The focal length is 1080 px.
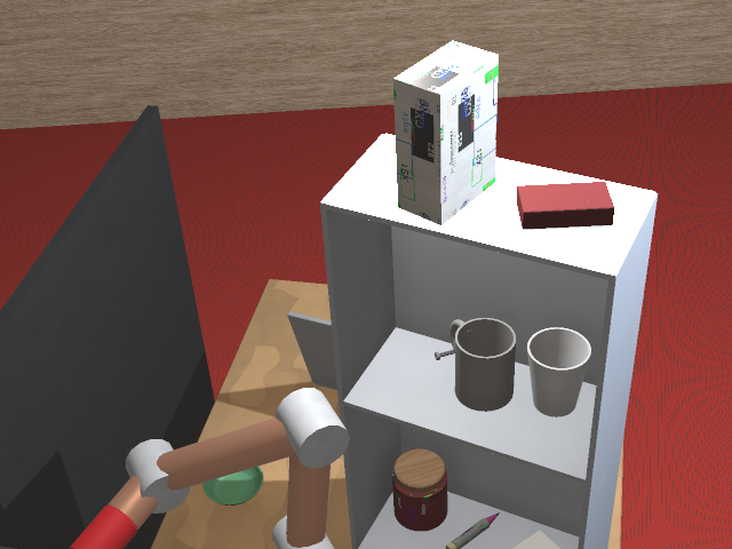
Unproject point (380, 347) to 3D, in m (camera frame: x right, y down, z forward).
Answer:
(0.019, 0.099, 1.469)

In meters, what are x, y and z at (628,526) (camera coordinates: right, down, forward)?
(0.588, 0.565, 2.421)

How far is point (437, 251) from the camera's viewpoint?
1386 millimetres

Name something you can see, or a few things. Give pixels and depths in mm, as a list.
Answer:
- marker [471, 533]: 1585 mm
- box [565, 205]: 1139 mm
- cup [557, 383]: 1309 mm

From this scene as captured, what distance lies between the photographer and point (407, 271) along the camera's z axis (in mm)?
1431

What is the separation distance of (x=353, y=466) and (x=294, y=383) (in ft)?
1.354

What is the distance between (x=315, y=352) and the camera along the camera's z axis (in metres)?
1.781

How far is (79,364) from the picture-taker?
1711mm

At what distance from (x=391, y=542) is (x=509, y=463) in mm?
212

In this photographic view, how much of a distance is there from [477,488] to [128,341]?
0.673 metres

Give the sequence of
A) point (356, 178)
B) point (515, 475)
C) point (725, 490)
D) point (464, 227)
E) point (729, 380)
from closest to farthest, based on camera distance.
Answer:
point (464, 227) < point (356, 178) < point (515, 475) < point (725, 490) < point (729, 380)

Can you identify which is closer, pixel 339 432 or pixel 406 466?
pixel 339 432

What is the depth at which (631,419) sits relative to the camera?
8.781 feet

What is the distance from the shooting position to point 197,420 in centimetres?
228.6

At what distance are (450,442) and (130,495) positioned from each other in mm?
479

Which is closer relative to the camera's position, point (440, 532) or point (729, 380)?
point (440, 532)

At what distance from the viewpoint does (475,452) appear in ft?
5.195

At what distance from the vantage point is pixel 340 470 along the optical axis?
5.647 feet
